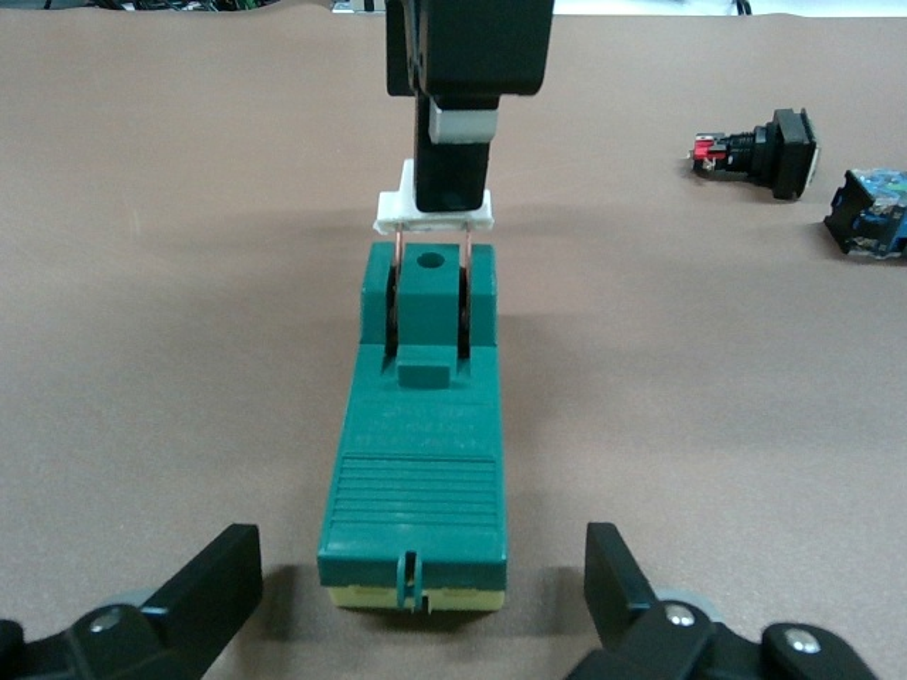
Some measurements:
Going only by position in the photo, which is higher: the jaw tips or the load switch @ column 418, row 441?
The load switch @ column 418, row 441
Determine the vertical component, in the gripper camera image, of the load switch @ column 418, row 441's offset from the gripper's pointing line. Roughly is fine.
Up: 39 millimeters
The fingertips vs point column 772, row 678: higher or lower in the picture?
Higher
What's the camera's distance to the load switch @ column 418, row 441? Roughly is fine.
144 millimeters
